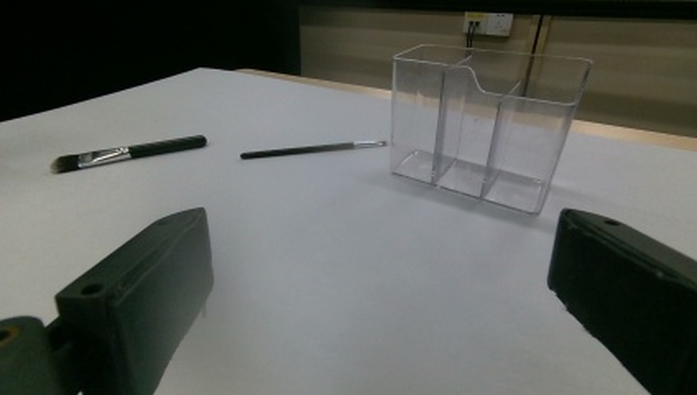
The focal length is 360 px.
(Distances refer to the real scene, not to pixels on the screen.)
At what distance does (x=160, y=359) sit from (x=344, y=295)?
14.6cm

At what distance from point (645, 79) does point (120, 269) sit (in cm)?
154.6

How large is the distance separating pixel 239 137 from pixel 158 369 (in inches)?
14.14

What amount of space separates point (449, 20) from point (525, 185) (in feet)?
4.337

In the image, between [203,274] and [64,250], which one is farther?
[64,250]

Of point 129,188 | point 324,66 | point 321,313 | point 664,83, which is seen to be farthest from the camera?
point 324,66

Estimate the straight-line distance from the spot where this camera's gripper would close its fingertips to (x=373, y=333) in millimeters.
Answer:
98

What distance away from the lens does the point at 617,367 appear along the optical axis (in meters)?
0.165

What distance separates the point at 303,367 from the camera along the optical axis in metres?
0.171

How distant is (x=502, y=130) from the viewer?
0.808ft

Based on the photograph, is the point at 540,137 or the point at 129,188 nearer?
the point at 540,137

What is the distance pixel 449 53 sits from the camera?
0.979ft

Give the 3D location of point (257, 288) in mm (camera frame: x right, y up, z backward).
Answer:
(-54, -55, -214)

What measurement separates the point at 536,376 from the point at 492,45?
56.14 inches

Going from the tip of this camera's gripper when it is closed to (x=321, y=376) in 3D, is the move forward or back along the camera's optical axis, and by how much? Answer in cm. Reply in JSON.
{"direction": "forward", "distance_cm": 5.5}

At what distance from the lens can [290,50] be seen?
1366 mm

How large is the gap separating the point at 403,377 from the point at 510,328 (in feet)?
0.209

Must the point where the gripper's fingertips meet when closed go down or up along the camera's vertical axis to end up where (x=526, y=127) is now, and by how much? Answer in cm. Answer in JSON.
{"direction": "up", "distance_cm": 5.2}

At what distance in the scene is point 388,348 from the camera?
17.8 cm

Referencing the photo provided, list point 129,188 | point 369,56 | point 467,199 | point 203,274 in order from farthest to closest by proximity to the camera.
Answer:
point 369,56 > point 129,188 > point 467,199 > point 203,274

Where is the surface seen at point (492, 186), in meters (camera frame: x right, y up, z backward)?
(0.110, 0.007, -0.271)

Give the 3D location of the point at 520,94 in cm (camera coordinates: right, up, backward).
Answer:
(13.8, 8.1, -28.4)

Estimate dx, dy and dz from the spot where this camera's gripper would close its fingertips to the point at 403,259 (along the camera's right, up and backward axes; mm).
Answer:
(27, -34, -118)

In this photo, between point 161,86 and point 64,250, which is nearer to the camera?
point 64,250

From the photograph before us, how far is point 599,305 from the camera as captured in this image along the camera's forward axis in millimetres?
73

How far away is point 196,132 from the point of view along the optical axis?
41.7 centimetres

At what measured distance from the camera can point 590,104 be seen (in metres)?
1.274
